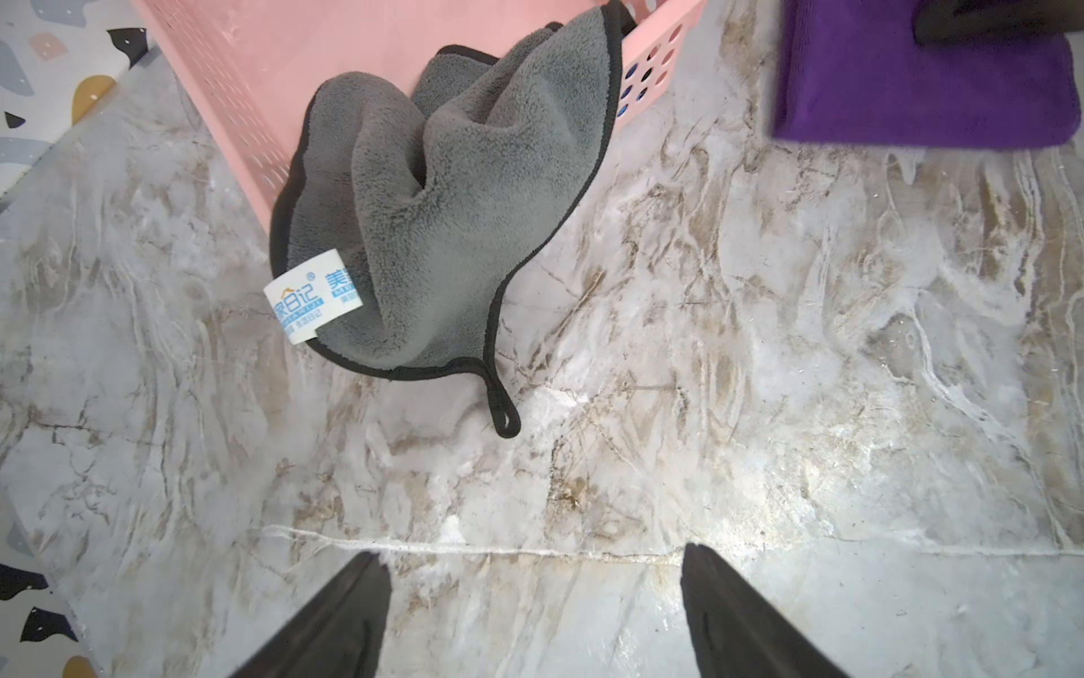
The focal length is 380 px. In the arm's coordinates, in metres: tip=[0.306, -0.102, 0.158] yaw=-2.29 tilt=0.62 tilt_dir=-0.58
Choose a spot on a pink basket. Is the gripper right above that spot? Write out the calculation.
Pink basket: pixel (254, 52)
Spot straight below the gripper: (560, 471)
Offset right in the image ~ -0.227 m
Offset up in the image ~ 0.289 m
Image right, in the arm's axes = (cos(yaw), sin(yaw)) = (cos(-2.29), sin(-2.29)) = (-0.659, -0.752)
Image up, in the arm's axes = (-sin(yaw), cos(yaw)) = (0.752, -0.659)
Move = offset right * image right + offset up * image up = -0.227 * (-0.659, -0.752) + 0.289 * (0.752, -0.659) = (0.367, -0.020) m
New position = tip + move = (0.306, -0.102) + (0.367, -0.020) = (0.673, -0.122) m
Length of the move = sqrt(0.367**2 + (-0.020)**2) = 0.368 m
Lined up (within 0.02 m)? 0.368 >= 0.02, so no
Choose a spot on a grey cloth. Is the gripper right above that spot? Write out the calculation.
Grey cloth: pixel (435, 185)
Spot straight below the gripper: (560, 471)
Offset right in the image ~ -0.046 m
Offset up in the image ~ 0.123 m
Image right, in the arm's axes = (cos(yaw), sin(yaw)) = (cos(-2.29), sin(-2.29)) = (-0.659, -0.752)
Image up, in the arm's axes = (-sin(yaw), cos(yaw)) = (0.752, -0.659)
Move = offset right * image right + offset up * image up = -0.046 * (-0.659, -0.752) + 0.123 * (0.752, -0.659) = (0.123, -0.046) m
New position = tip + move = (0.306, -0.102) + (0.123, -0.046) = (0.429, -0.148) m
Length of the move = sqrt(0.123**2 + (-0.046)**2) = 0.131 m
Lined up (within 0.02 m)? 0.131 >= 0.02, so no
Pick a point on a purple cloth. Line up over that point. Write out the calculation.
Purple cloth: pixel (867, 88)
Spot straight below the gripper: (560, 471)
Offset right in the image ~ 0.200 m
Offset up in the image ~ 0.223 m
Image right, in the arm's axes = (cos(yaw), sin(yaw)) = (cos(-2.29), sin(-2.29)) = (-0.659, -0.752)
Image up, in the arm's axes = (-sin(yaw), cos(yaw)) = (0.752, -0.659)
Move = offset right * image right + offset up * image up = 0.200 * (-0.659, -0.752) + 0.223 * (0.752, -0.659) = (0.036, -0.297) m
New position = tip + move = (0.306, -0.102) + (0.036, -0.297) = (0.342, -0.399) m
Length of the move = sqrt(0.036**2 + (-0.297)**2) = 0.299 m
Lined up to begin with (within 0.02 m)? 0.299 >= 0.02, so no
